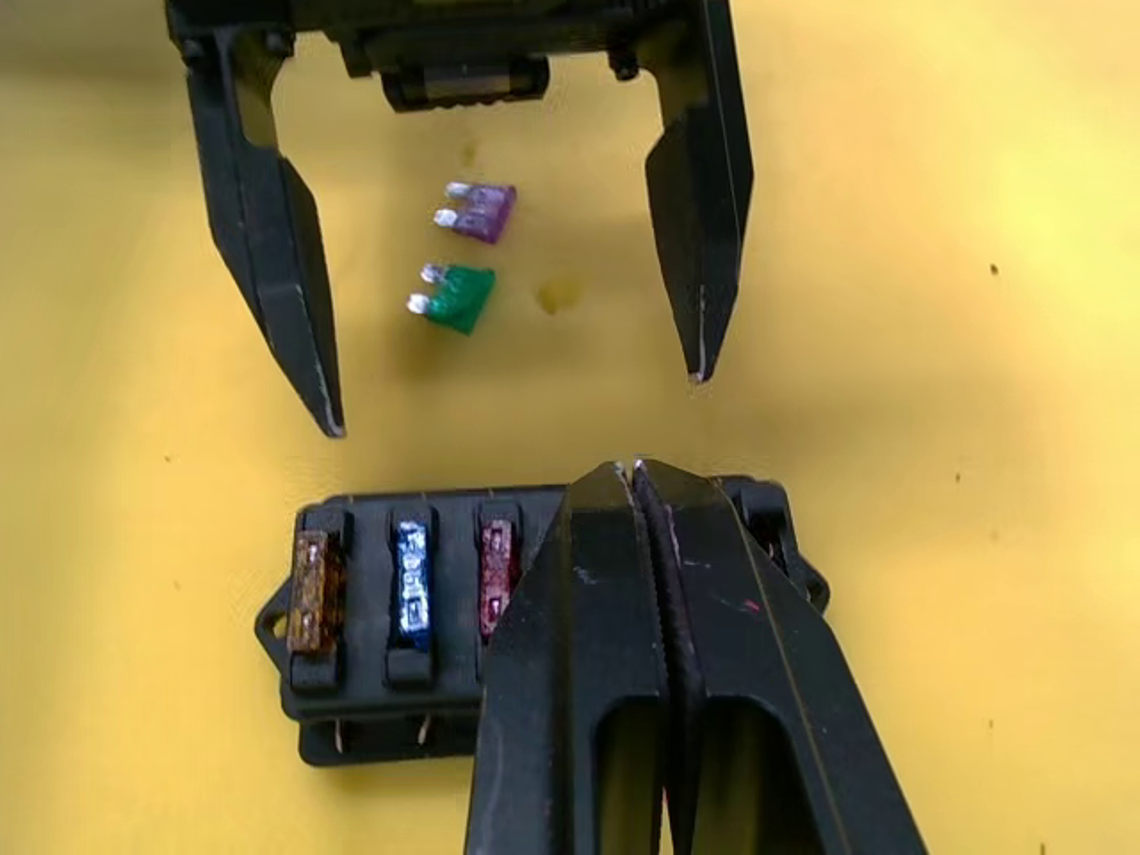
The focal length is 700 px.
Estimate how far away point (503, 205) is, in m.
0.19
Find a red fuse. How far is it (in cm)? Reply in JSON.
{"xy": [496, 556], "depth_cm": 11.3}
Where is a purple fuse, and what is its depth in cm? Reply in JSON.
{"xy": [485, 205], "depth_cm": 18.7}
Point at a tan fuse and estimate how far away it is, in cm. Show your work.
Location: (317, 565)
Endpoints: (312, 652), (319, 531)
Size in pixels = sqrt((319 - 312)**2 + (652 - 531)**2) = 121 px
Physical size ~ 1.9 cm
Depth = focal length * physical size / size in pixels = 700 * 1.9 / 121 = 11.0 cm
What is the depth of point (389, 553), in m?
0.12
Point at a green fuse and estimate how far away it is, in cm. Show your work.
Location: (460, 285)
Endpoints: (423, 279), (484, 305)
Size in pixels = sqrt((484 - 423)**2 + (305 - 279)**2) = 66 px
Physical size ~ 1.8 cm
Depth = focal length * physical size / size in pixels = 700 * 1.8 / 66 = 19.1 cm
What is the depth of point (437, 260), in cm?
18.0
